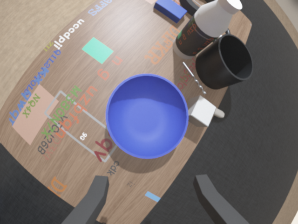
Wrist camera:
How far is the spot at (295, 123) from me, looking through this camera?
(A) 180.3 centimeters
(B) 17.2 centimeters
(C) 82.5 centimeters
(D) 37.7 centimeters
D

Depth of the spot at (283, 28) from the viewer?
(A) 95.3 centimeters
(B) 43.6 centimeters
B

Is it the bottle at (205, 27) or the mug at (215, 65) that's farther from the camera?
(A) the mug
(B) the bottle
A

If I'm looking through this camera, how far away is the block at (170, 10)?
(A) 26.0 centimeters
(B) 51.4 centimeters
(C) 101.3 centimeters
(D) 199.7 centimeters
A

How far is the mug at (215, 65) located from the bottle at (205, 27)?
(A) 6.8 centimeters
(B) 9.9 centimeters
A

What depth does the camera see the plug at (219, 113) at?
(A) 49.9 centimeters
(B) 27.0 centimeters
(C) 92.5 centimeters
B

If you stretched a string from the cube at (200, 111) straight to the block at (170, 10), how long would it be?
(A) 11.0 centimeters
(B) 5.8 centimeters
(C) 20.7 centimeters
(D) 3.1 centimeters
C

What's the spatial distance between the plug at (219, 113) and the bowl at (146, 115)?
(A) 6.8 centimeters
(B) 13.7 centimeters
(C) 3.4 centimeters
B

